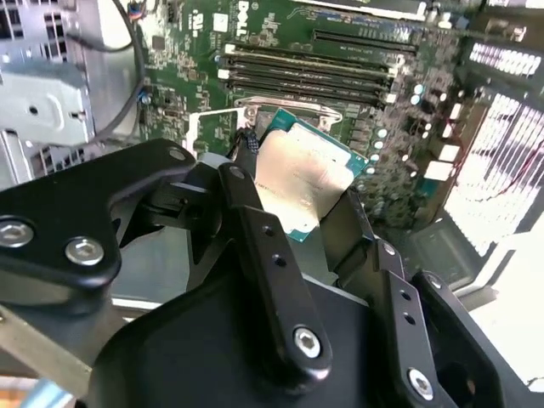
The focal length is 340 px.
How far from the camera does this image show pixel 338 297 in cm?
9.1

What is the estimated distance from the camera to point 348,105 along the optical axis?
317 mm

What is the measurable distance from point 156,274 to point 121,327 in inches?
9.06

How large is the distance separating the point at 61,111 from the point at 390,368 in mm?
266

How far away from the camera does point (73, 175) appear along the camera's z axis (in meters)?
0.080

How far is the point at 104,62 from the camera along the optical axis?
314 mm

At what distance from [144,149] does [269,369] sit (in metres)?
0.073

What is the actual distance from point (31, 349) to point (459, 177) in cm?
33.5

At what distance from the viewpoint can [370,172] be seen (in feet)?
1.131

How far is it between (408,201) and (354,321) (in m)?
0.314

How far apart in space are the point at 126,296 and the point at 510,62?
0.323m

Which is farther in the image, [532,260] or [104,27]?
[104,27]

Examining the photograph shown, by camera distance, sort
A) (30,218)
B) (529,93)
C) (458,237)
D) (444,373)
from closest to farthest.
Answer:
(30,218) → (444,373) → (529,93) → (458,237)

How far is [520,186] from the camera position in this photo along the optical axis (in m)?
0.232

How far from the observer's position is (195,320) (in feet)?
0.213

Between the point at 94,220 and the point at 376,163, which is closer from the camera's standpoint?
the point at 94,220

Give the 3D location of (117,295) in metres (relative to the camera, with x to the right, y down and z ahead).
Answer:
(-0.114, 0.070, 0.248)

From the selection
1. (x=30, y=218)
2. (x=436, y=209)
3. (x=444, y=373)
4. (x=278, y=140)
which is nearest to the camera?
(x=30, y=218)

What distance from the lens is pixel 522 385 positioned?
86mm

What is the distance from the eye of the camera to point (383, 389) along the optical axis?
0.227ft

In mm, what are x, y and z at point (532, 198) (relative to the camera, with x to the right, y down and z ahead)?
(173, -2, 220)

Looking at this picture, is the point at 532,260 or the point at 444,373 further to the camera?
the point at 532,260

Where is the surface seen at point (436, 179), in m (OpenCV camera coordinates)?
(0.169, -0.022, 0.341)
